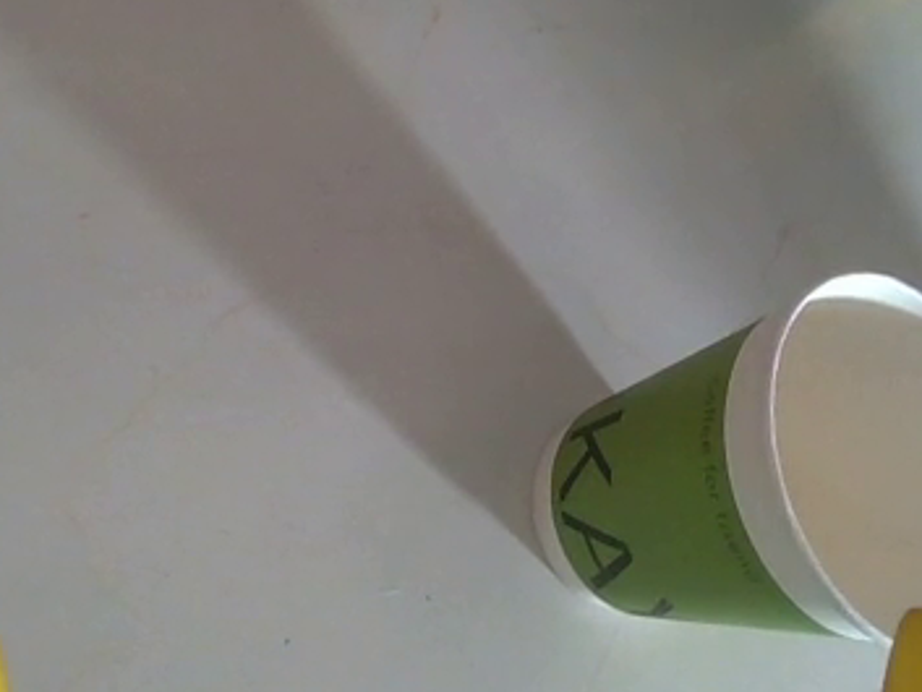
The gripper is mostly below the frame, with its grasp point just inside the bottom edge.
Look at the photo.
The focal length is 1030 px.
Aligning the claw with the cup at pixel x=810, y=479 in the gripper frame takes 10.8 cm to the right and 10.7 cm down.
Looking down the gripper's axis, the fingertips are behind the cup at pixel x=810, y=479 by 17.4 cm.
